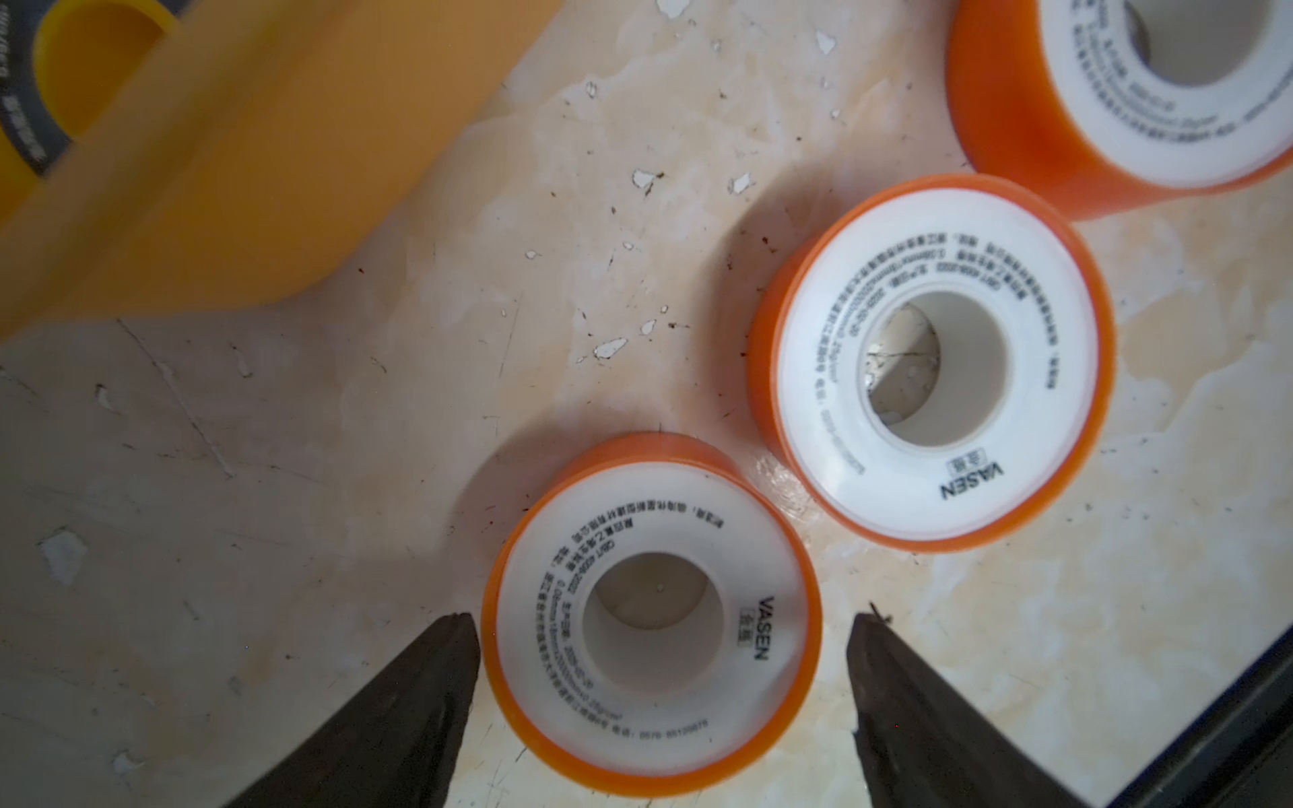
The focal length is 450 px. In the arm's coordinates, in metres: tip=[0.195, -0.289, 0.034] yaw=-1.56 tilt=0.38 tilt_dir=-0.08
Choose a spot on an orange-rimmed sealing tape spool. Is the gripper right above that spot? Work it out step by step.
Orange-rimmed sealing tape spool: pixel (653, 615)
Where the gripper would land: (648, 588)
Offset right in the picture: about 0.002 m
Offset up in the picture: about -0.008 m
Picture right, in the arm's axes = (cos(yaw), sin(yaw)) = (cos(-1.56), sin(-1.56)) = (0.011, -1.000)
Picture up, in the arm's axes = (-sin(yaw), cos(yaw)) = (1.000, 0.011)
Move = offset right * picture right + offset up * picture up = 0.002 * (0.011, -1.000) + (-0.008) * (1.000, 0.011) = (-0.008, -0.002) m
New position = tip + move = (0.195, -0.289) + (-0.008, -0.002) = (0.187, -0.291) m
Distance to move = sqrt((-0.008)^2 + (-0.002)^2) = 0.008 m
Lined up (within 0.02 m)? 0.008 < 0.02, so yes
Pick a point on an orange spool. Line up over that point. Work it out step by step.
Orange spool: pixel (1120, 105)
Where the gripper would land: (648, 588)
Offset right in the picture: about 0.091 m
Offset up in the picture: about 0.101 m
Picture right, in the arm's axes = (cos(yaw), sin(yaw)) = (cos(-1.56), sin(-1.56)) = (0.011, -1.000)
Picture up, in the arm's axes = (-sin(yaw), cos(yaw)) = (1.000, 0.011)
Move = offset right * picture right + offset up * picture up = 0.091 * (0.011, -1.000) + 0.101 * (1.000, 0.011) = (0.102, -0.090) m
New position = tip + move = (0.195, -0.289) + (0.102, -0.090) = (0.297, -0.379) m
Distance to move = sqrt(0.102^2 + (-0.090)^2) = 0.136 m
Lined up before the move (within 0.02 m)? 0.136 >= 0.02, so no
